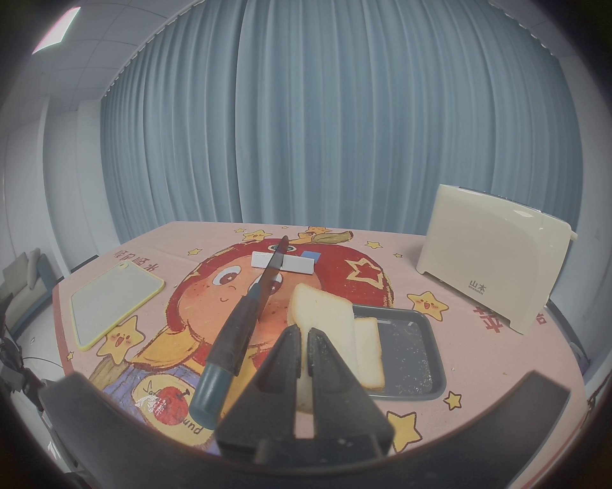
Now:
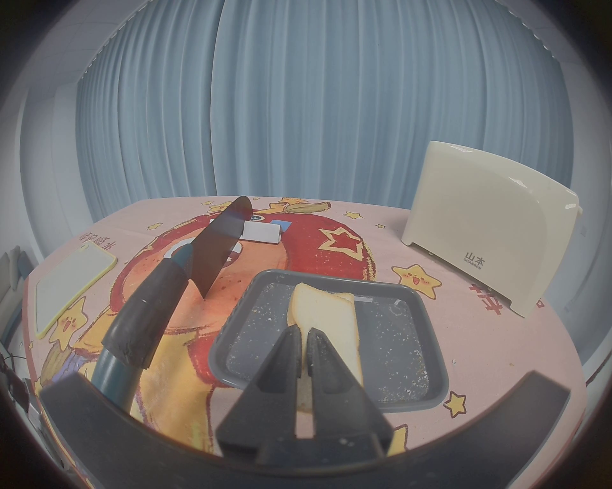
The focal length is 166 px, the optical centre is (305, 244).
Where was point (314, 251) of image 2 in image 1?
[343, 281]
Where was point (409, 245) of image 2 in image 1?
[423, 274]
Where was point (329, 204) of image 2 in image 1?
[351, 234]
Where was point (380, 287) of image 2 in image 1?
[397, 312]
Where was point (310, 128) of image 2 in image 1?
[330, 156]
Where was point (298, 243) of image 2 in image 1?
[329, 273]
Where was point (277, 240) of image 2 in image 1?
[312, 271]
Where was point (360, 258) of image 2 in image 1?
[381, 287]
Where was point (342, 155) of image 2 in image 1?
[360, 180]
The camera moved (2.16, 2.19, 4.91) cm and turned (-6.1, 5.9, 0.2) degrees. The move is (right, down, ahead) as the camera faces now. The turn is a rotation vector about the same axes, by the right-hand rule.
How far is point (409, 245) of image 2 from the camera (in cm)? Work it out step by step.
In image 1: (423, 274)
Lens distortion: too large to triangulate
Depth ≈ 23.5 cm
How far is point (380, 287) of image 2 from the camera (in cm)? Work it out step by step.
In image 1: (397, 312)
Lens distortion: too large to triangulate
Depth ≈ 14.5 cm
